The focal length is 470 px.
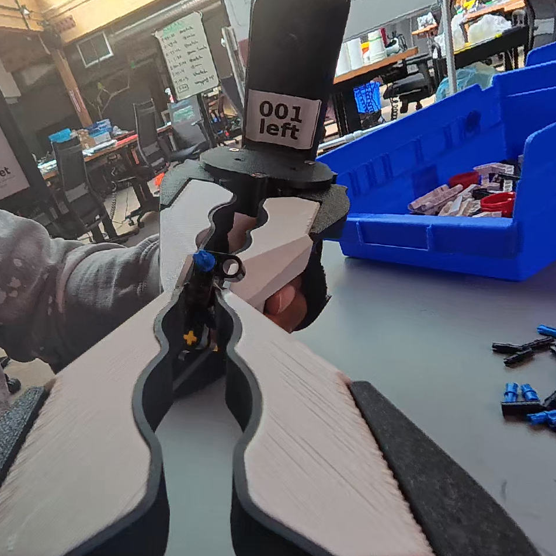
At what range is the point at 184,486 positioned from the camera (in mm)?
252

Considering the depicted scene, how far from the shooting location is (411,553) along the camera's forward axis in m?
0.06

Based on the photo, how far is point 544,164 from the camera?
13.44 inches

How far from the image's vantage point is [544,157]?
0.34 m

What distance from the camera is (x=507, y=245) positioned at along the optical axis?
0.35m

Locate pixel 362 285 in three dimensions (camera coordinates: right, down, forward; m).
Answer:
(0.070, 0.013, 0.440)

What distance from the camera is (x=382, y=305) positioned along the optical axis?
0.40 meters

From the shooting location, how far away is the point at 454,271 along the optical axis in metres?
0.41

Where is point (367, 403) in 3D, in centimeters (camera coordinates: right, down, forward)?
(1.6, 2.5, 9.3)

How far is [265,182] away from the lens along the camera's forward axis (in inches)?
9.71

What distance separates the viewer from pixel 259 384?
0.310ft
